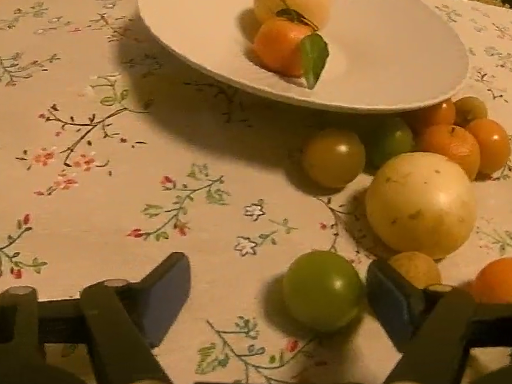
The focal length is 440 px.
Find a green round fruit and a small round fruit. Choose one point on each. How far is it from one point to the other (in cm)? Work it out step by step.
Green round fruit: pixel (391, 137), depth ≈ 21.9 cm
Small round fruit: pixel (322, 289), depth ≈ 14.4 cm
Difference in the image plane ≈ 7.1 cm
Depth difference = 21.9 - 14.4 = 7.5 cm
Distance = sqrt(difference in the image plane^2 + depth difference^2) = sqrt(7.1^2 + 7.5^2) = 10.3 cm
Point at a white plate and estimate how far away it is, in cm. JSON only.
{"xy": [397, 57], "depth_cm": 28.2}
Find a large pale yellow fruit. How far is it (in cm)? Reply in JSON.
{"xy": [420, 198], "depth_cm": 17.3}
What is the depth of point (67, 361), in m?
0.13
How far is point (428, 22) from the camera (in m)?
0.30
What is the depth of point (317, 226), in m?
0.19
